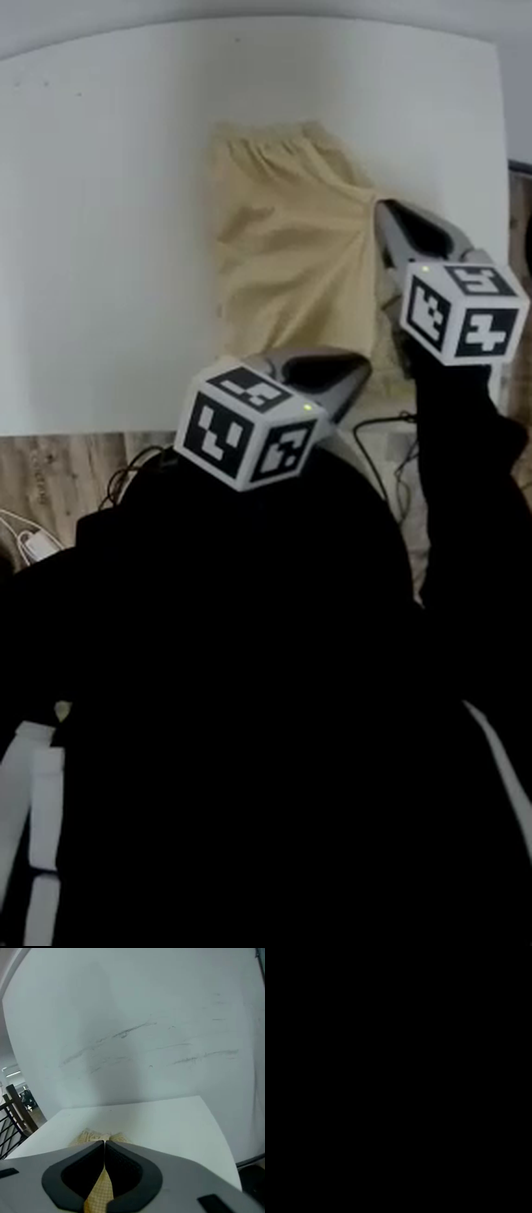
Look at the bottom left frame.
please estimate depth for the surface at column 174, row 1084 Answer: About 38.0 centimeters from the camera.
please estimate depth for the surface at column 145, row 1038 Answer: About 35.1 centimeters from the camera.
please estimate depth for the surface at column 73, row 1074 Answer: About 45.5 centimeters from the camera.
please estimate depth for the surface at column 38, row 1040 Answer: About 41.6 centimeters from the camera.
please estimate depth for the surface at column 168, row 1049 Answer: About 34.9 centimeters from the camera.
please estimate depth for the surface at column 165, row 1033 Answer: About 33.4 centimeters from the camera.
